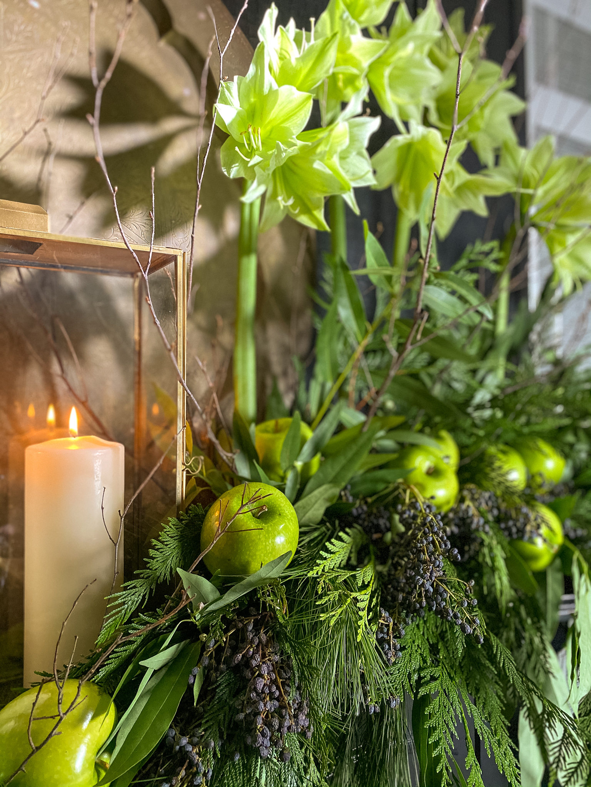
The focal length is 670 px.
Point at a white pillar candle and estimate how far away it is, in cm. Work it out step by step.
Pixel: (69, 543)
Edges: (52, 670), (83, 437)
Size in the image = sqrt((83 - 52)^2 + (670 - 437)^2) = 235 px
True size ≈ 19.0 cm
Depth = focal length * true size / size in the image = 670 * 19.0 / 235 = 54.2 cm
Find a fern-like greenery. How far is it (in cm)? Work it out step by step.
Pixel: (157, 568)
Edges: (97, 644), (202, 510)
Size in the image = sqrt((202 - 97)^2 + (644 - 510)^2) = 170 px
True size ≈ 13.6 cm
Depth = focal length * true size / size in the image = 670 * 13.6 / 170 = 53.6 cm
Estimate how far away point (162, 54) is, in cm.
73.4
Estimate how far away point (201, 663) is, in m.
0.513
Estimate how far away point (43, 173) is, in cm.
66.8
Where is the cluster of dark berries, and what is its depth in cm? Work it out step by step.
Pixel: (266, 689)
Edges: (249, 611), (284, 762)
Size in the image = sqrt((284 - 249)^2 + (762 - 611)^2) = 155 px
True size ≈ 11.4 cm
Depth = focal length * true size / size in the image = 670 * 11.4 / 155 = 49.3 cm
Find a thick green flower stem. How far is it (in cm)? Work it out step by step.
Pixel: (246, 315)
Edges: (246, 183), (246, 421)
Size in the image = 421 - 183 = 238 px
True size ≈ 24.8 cm
Depth = focal length * true size / size in the image = 670 * 24.8 / 238 = 69.8 cm
